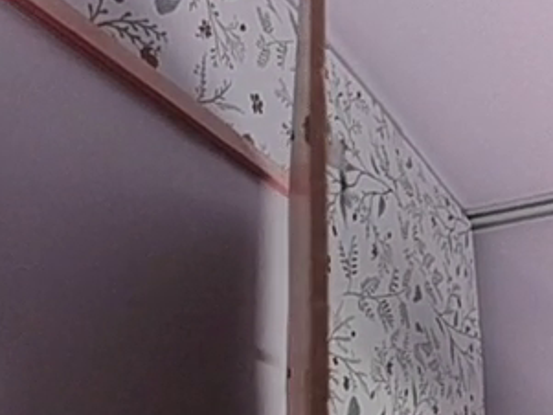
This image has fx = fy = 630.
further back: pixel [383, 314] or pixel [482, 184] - Pixel [482, 184]
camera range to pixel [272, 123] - 19.0 inches
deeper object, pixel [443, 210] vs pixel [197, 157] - Pixel [443, 210]
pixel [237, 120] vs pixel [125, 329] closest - Pixel [125, 329]
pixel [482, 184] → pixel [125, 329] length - 29.8 inches
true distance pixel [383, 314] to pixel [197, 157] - 11.4 inches
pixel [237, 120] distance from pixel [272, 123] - 1.8 inches
